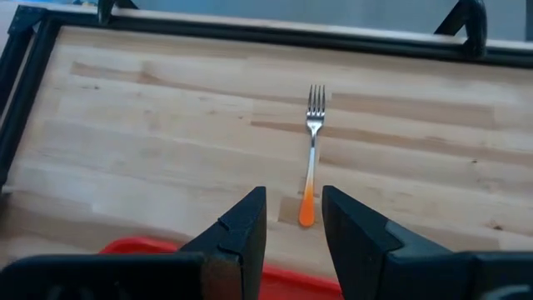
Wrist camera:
In the gripper's forward direction, the gap from the tips to the fork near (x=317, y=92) measures 33 centimetres.
I need to move sideways to line up with the fork, and the move is 6 centimetres to the right.
